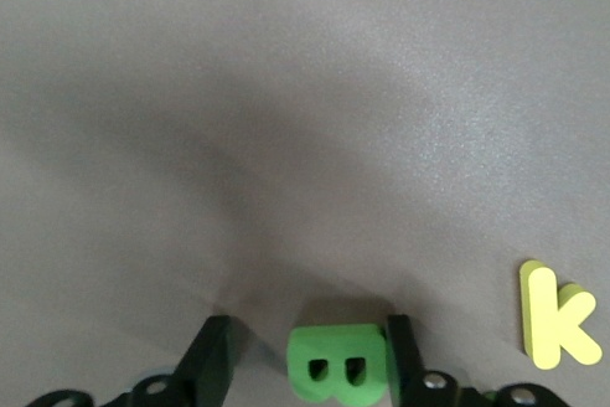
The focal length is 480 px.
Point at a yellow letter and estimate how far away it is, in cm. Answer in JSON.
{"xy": [553, 314], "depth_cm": 14.8}
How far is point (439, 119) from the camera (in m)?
0.147
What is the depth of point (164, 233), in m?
0.149
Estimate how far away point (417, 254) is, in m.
0.152
